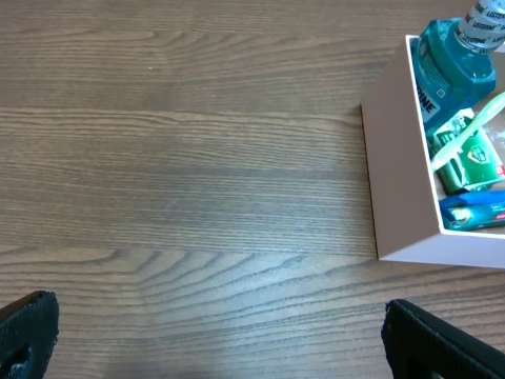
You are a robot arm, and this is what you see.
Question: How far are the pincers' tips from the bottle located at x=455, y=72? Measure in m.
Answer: Around 0.273 m to the bottle located at x=455, y=72.

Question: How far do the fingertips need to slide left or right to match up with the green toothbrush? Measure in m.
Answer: My estimate is 0.261 m to the right.

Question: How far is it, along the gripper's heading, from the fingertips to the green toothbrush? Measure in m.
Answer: Around 0.263 m forward.

